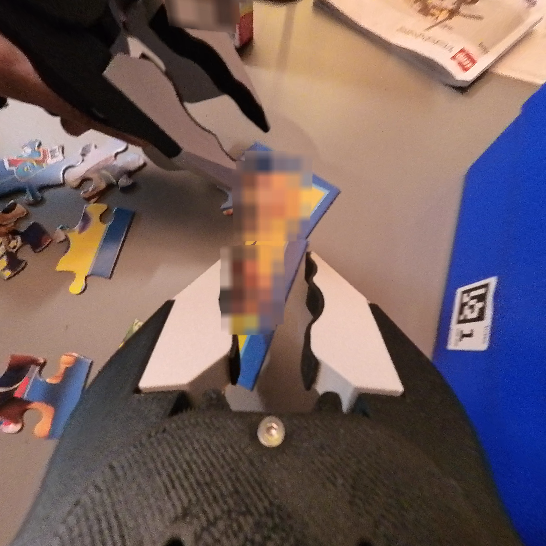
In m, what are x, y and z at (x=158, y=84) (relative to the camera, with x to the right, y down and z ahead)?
(-0.056, -0.093, 0.113)

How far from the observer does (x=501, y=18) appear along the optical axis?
0.23 m

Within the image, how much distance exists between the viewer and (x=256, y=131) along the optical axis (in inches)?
8.32

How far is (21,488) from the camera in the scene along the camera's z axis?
0.457 feet

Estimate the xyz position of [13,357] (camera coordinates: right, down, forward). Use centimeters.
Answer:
(-18.2, 5.9, 16.1)

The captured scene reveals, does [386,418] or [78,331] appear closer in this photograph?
[386,418]

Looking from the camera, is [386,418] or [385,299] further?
[385,299]

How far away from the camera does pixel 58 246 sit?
0.605 feet

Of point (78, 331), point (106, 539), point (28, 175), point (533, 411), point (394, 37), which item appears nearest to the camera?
point (106, 539)

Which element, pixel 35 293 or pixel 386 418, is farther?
pixel 35 293

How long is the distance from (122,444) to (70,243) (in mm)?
195

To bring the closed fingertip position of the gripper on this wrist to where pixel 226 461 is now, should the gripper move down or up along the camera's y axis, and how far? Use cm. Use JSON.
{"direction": "down", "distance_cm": 5.2}

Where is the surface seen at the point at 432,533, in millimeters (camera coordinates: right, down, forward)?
(26, 43, 38)

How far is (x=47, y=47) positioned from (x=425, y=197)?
23.4 centimetres

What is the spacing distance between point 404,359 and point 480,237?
4.99 inches

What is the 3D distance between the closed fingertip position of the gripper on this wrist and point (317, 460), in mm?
119

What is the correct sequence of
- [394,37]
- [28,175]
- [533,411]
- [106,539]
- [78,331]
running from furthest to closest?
[394,37] > [28,175] > [78,331] > [533,411] > [106,539]

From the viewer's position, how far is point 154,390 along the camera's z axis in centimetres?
6.2

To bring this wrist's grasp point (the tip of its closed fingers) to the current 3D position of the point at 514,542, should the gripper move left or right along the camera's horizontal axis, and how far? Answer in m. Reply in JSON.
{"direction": "right", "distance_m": 0.042}

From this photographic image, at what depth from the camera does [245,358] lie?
0.16 meters

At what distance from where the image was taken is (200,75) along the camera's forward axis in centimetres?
15.4

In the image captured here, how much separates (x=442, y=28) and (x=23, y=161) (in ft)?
1.38

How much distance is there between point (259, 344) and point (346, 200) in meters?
0.13

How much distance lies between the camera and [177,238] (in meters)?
0.18

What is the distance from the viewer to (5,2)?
0.253 feet

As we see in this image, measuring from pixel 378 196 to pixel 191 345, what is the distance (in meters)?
0.18

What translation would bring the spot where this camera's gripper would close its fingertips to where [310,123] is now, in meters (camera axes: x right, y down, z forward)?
(0.035, -0.124, 0.060)
